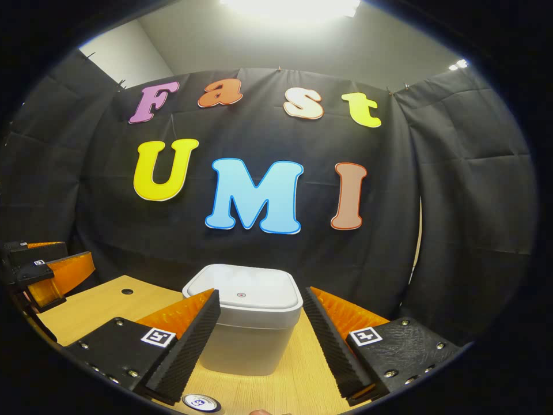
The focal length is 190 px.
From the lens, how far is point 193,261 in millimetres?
643

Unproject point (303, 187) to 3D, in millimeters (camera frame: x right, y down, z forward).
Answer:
(101, -83, 664)

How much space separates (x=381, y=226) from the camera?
69.8cm

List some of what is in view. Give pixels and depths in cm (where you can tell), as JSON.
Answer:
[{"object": "pop can", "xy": [200, 401]}, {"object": "white desktop bin", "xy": [243, 323], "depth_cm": 21.9}, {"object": "wooden table", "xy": [98, 305]}]

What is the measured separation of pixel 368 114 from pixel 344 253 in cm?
74.0

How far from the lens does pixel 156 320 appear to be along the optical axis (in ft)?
0.240

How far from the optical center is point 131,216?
616 mm

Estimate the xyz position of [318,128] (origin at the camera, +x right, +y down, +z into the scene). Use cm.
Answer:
(17.8, -37.1, 68.6)

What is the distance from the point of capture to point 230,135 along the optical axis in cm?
66.6

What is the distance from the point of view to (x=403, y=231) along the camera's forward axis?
2.213 ft

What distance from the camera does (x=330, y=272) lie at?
2.270 ft

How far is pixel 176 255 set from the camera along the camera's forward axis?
63.9 cm

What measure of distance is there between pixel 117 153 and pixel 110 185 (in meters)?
0.187

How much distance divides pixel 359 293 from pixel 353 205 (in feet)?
1.514

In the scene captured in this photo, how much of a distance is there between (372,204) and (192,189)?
2.401 ft
